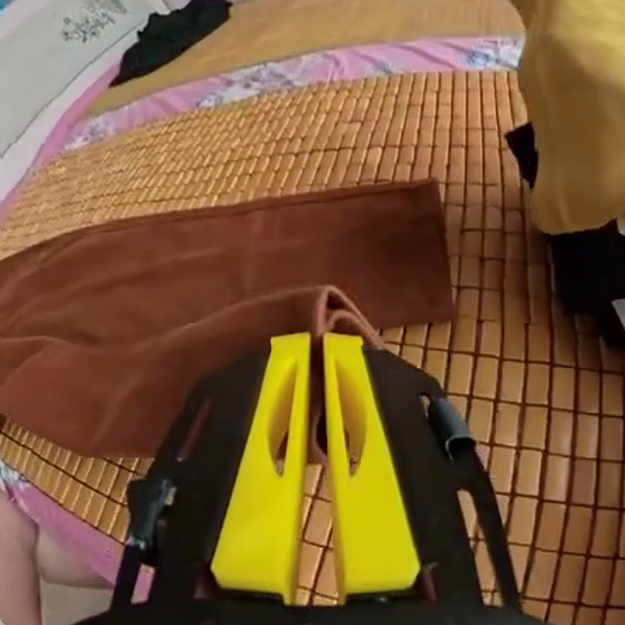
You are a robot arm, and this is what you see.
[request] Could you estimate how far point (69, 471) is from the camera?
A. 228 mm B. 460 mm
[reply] B. 460 mm
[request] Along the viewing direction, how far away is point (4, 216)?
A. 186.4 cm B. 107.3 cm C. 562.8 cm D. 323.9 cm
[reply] B. 107.3 cm
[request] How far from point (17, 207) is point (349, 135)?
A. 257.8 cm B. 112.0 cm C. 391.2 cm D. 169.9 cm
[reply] B. 112.0 cm
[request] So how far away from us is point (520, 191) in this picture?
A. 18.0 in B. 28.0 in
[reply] A. 18.0 in
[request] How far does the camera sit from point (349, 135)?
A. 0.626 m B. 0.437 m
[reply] A. 0.626 m
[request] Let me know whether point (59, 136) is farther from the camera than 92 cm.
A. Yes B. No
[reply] A. Yes
